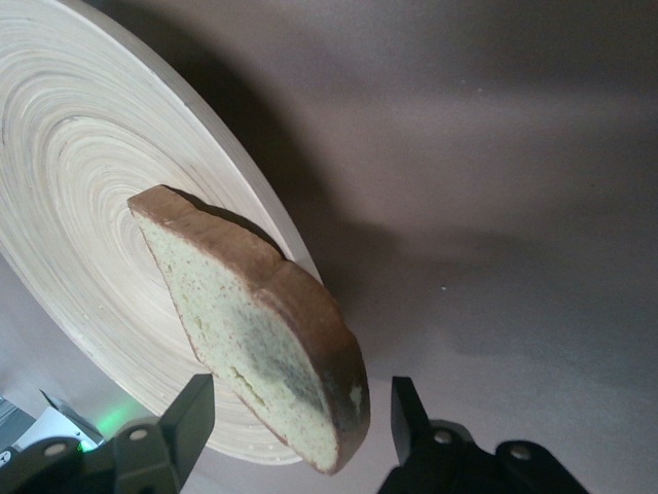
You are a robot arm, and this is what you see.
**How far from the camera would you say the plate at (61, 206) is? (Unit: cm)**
~27.2 cm

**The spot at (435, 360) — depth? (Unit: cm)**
~20.0 cm

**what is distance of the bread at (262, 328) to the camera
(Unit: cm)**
~14.5 cm

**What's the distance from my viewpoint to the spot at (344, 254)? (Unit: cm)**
~19.2 cm

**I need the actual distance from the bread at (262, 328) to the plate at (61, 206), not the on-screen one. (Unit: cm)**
~21.3 cm

